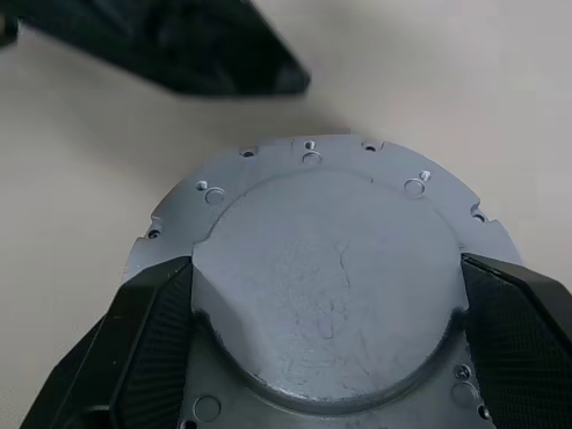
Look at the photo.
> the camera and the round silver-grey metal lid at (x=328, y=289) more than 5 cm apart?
Yes.
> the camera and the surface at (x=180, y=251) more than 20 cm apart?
No.
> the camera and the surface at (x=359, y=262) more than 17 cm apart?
No.
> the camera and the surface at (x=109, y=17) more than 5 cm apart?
Yes.
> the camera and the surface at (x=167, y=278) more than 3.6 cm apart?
Yes.
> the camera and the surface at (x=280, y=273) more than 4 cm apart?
Yes.
